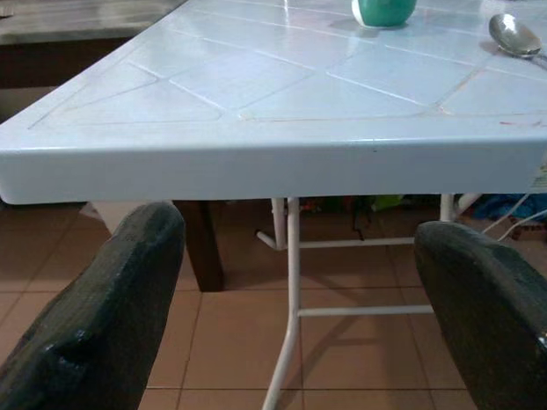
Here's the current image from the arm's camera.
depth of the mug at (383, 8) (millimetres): 409
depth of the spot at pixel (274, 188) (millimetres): 235
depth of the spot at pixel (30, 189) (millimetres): 238
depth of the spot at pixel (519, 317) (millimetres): 61
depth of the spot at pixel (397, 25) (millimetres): 430
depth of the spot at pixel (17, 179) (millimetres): 234
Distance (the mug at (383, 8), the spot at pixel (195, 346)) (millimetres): 851
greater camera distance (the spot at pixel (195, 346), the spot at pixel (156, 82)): spot at pixel (195, 346)
